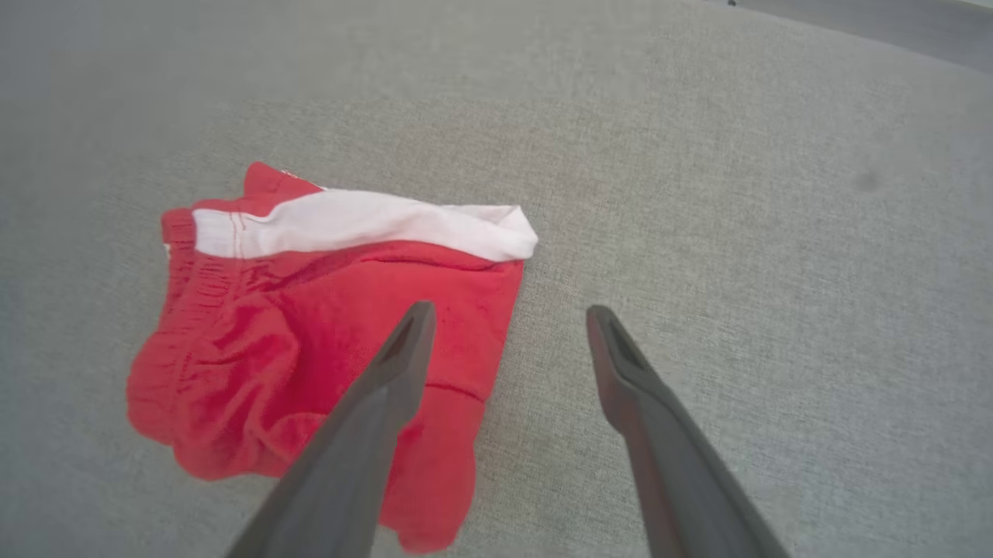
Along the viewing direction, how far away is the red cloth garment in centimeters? In camera coordinates, the red cloth garment has a depth of 14.8 cm.
